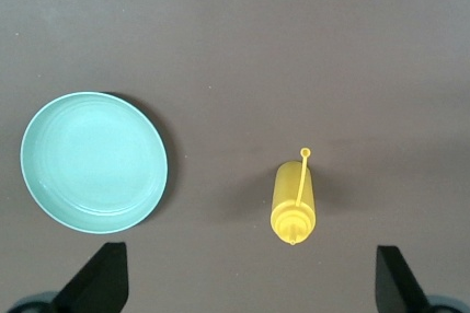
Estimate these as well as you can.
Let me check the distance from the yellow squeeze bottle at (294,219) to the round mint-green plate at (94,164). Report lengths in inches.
12.2in

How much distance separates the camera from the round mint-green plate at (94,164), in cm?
58.3cm

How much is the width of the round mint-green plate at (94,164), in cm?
19.7cm

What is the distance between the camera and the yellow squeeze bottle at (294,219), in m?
0.439m

